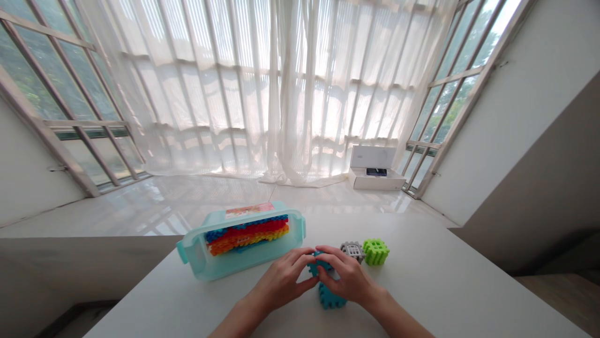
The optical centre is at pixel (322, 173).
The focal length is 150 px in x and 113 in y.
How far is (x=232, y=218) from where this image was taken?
1.177 feet

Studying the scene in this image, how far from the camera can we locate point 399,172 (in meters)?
1.16

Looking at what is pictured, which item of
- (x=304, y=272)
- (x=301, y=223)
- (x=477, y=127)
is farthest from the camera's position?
(x=477, y=127)

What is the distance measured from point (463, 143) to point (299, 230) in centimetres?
88.7

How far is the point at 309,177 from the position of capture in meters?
1.15

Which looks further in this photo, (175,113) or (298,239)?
(175,113)

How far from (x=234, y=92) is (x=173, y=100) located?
0.34 metres

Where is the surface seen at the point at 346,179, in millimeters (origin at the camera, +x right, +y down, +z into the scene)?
(200, 64, 1214)

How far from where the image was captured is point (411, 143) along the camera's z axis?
40.41 inches

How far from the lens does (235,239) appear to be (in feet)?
1.31

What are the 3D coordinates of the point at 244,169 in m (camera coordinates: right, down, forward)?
(-0.582, -0.036, 1.106)

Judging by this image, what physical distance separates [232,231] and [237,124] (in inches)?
34.38

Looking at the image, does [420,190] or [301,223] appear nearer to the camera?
[301,223]

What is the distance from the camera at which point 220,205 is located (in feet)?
4.20

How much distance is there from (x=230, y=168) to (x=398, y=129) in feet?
4.24

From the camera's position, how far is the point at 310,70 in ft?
2.42

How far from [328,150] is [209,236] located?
89.6 cm

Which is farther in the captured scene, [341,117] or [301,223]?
[341,117]

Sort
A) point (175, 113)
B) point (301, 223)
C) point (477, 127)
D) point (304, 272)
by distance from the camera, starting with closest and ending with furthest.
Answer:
point (304, 272) → point (301, 223) → point (477, 127) → point (175, 113)

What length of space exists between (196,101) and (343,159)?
1013mm

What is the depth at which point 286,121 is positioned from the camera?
88.3cm

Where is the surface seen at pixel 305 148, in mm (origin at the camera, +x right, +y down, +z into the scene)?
(-111, -215, 952)

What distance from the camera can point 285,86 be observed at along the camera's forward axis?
0.79 metres
